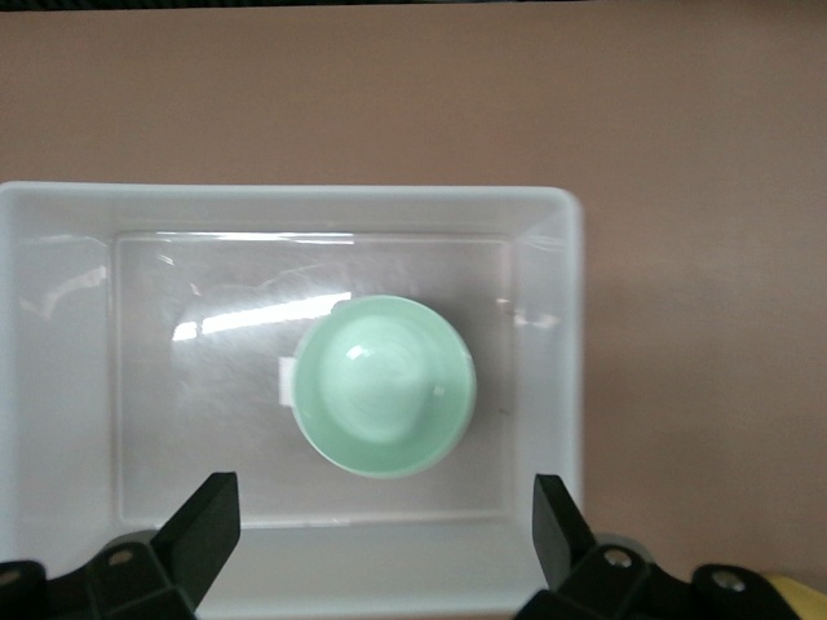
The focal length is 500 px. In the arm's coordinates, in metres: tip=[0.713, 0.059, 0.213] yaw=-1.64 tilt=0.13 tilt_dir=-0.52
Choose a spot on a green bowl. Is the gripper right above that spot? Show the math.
Green bowl: pixel (384, 385)
Where the gripper would land: (388, 407)
Error right in the picture ≈ -0.003 m
Error up in the picture ≈ 0.017 m
Picture right, in the arm's axes = (cos(yaw), sin(yaw)) = (cos(-1.64), sin(-1.64)) = (-0.069, -0.998)
Picture up, in the arm's axes = (-sin(yaw), cos(yaw)) = (0.998, -0.069)
Move = error right * picture right + error up * picture up = -0.003 * (-0.069, -0.998) + 0.017 * (0.998, -0.069) = (0.017, 0.002) m
Goal = tip + move = (0.713, 0.059) + (0.017, 0.002) = (0.730, 0.061) m
Distance to move = sqrt(0.017^2 + 0.002^2) = 0.017 m
Lined up (within 0.02 m)? 0.017 < 0.02, so yes
